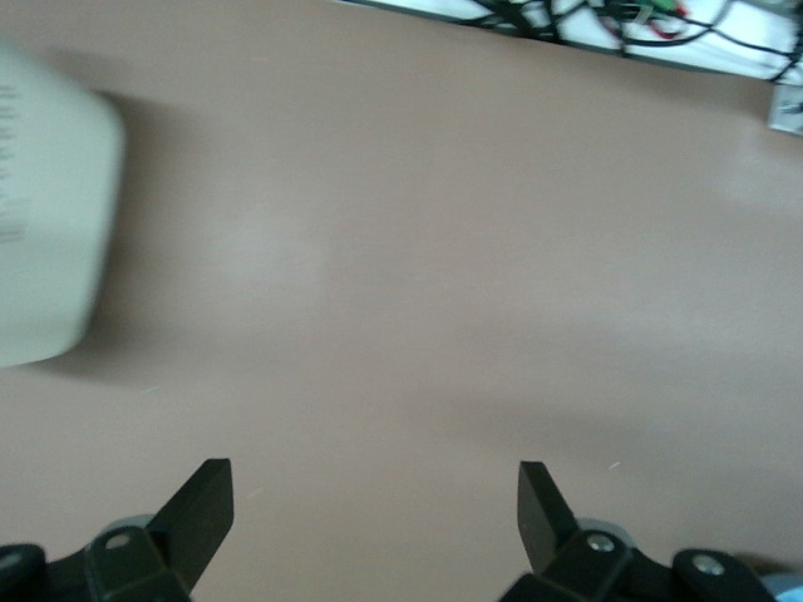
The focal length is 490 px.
Question: how much distance between gripper fingers and the toaster near [52, 208]
(Unit: metres) Format: JSON
Answer: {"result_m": 0.363}

